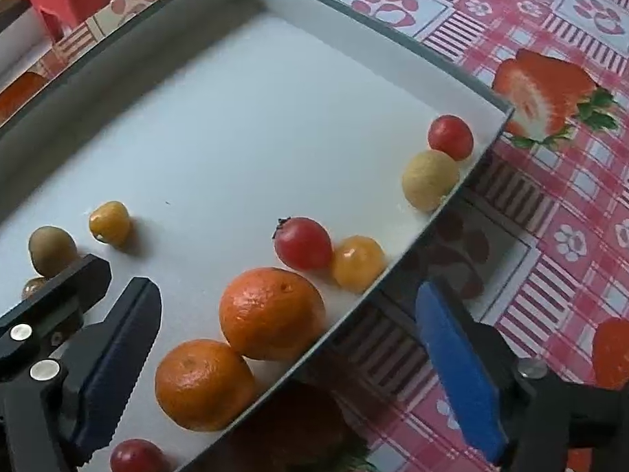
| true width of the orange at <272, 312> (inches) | 1.5 |
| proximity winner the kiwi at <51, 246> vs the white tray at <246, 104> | kiwi |
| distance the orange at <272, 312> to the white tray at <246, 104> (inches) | 5.0 |
